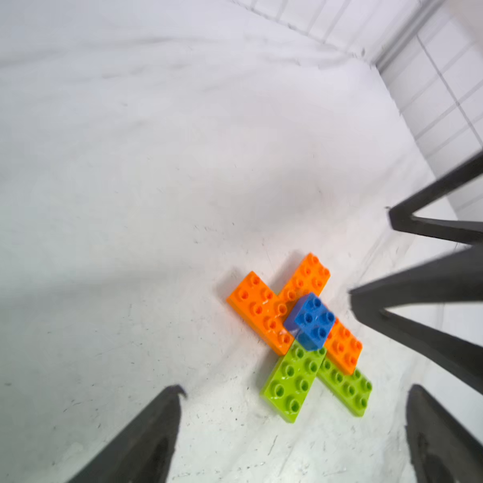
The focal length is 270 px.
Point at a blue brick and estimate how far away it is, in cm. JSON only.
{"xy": [310, 319], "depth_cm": 22.5}
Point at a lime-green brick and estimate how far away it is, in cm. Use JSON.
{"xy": [286, 388], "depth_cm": 20.4}
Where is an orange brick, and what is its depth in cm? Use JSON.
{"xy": [343, 346], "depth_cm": 24.5}
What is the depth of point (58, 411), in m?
0.15
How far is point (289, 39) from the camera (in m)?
0.46
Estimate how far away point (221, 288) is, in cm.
22.6
